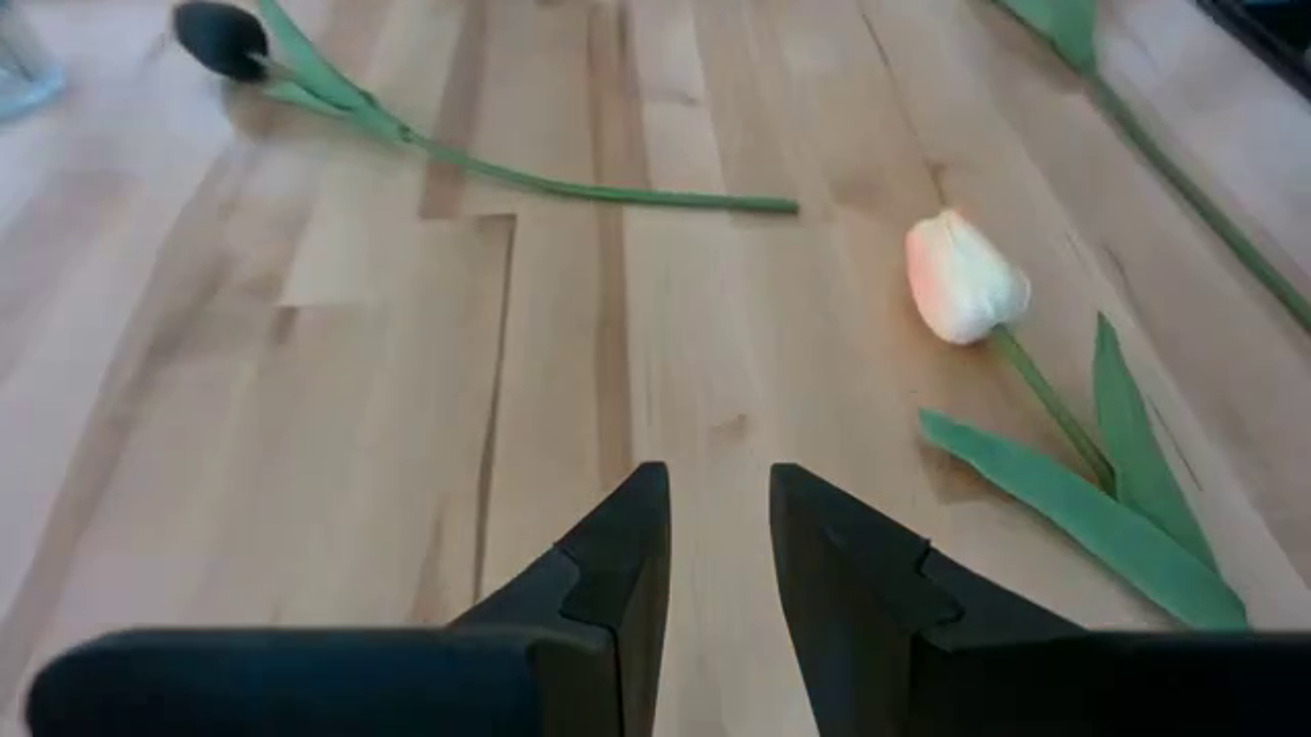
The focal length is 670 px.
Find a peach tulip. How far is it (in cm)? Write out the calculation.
Location: (963, 277)
Edges: (928, 218), (993, 330)
Span in the image = sqrt((993 - 928)**2 + (330 - 218)**2) = 129 px
Actual span ~ 4.3 cm
Depth = focal length * actual span / span in the image = 670 * 4.3 / 129 = 22.3 cm
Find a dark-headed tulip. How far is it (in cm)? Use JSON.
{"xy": [216, 37], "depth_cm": 32.3}
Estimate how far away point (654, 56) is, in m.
0.345
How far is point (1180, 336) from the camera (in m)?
0.225
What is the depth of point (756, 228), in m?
0.264
